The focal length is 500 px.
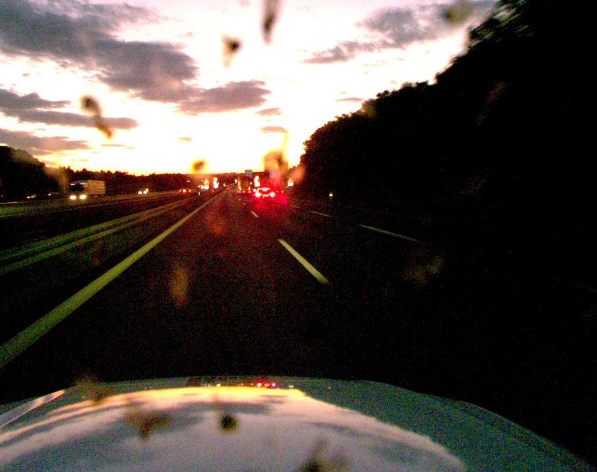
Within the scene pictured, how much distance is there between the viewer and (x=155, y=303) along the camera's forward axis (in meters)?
6.54

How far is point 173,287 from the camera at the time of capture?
7585 mm

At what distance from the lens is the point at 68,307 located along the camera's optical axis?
6.31 m

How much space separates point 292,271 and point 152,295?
2862mm

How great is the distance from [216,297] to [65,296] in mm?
2167

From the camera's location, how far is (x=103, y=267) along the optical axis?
31.6 feet

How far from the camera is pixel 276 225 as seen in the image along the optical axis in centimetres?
1981

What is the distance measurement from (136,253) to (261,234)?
5570 mm

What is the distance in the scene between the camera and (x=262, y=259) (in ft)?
35.0

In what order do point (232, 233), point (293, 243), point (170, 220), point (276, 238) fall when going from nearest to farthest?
point (293, 243)
point (276, 238)
point (232, 233)
point (170, 220)

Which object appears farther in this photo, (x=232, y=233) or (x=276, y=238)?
(x=232, y=233)

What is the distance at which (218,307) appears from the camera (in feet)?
21.1

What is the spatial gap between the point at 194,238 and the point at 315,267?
633 centimetres

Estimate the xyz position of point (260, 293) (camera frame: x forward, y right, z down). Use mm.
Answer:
(7397, -556, 821)

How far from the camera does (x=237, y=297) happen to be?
708 cm

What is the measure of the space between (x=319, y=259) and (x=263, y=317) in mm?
4831

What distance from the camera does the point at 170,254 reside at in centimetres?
1140

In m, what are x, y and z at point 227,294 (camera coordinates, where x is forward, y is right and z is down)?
(7.23, -1.01, 0.83)

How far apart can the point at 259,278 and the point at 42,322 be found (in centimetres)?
378

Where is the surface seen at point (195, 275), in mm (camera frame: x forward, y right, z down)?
(8751, -1783, 686)

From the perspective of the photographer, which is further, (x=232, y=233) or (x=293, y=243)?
(x=232, y=233)

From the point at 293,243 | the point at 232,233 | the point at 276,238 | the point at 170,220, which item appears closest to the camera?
the point at 293,243
